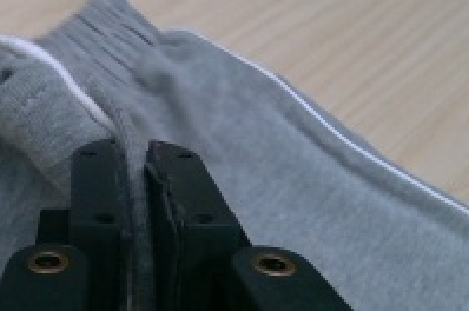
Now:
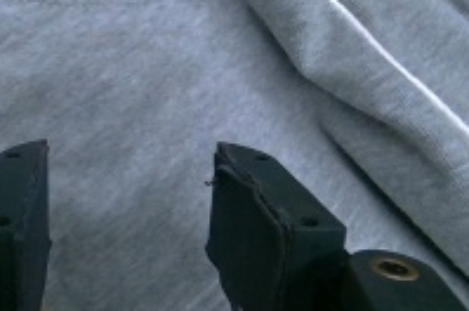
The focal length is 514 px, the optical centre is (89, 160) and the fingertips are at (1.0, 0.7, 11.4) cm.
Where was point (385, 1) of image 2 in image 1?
[275, 162]
